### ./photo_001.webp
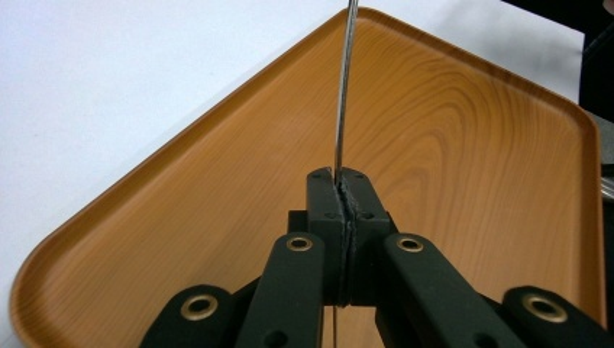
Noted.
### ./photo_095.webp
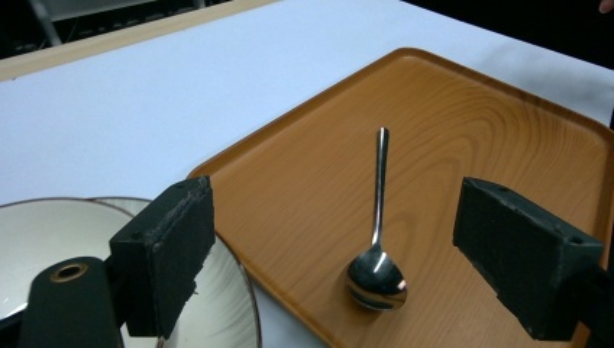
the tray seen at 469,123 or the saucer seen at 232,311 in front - the saucer
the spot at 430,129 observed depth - 32 centimetres
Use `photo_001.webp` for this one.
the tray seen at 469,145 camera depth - 26 centimetres
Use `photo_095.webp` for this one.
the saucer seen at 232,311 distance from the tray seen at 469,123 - 30 centimetres
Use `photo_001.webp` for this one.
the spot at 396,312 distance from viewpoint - 7 centimetres
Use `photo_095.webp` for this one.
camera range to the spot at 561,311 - 7 centimetres
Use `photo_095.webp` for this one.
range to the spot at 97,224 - 14 centimetres
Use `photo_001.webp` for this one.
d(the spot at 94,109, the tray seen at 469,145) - 29 centimetres
